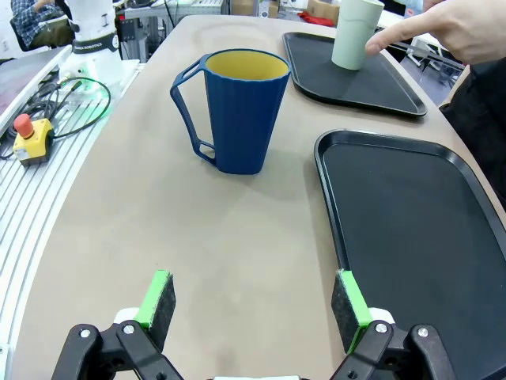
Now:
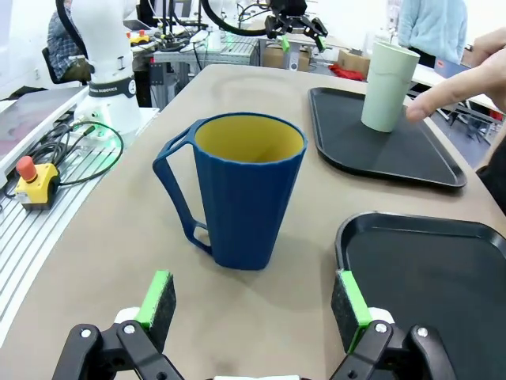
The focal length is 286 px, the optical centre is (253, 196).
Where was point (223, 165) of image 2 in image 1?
[232, 83]
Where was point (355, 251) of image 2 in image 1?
[330, 161]
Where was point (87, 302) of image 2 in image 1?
[114, 215]
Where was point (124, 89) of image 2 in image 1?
[108, 44]
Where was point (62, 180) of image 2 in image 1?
[56, 134]
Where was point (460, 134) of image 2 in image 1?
[432, 80]
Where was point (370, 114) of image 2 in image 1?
[339, 55]
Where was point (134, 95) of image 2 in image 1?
[117, 49]
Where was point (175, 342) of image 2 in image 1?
[195, 232]
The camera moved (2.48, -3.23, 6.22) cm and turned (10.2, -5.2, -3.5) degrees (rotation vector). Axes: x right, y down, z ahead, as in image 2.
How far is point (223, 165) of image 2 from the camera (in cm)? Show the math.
In image 1: (232, 83)
Lens distortion: too large to triangulate
Estimated depth ≈ 16.5 cm
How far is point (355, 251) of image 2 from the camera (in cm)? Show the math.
In image 1: (330, 161)
Lens distortion: too large to triangulate
Estimated depth ≈ 26.4 cm
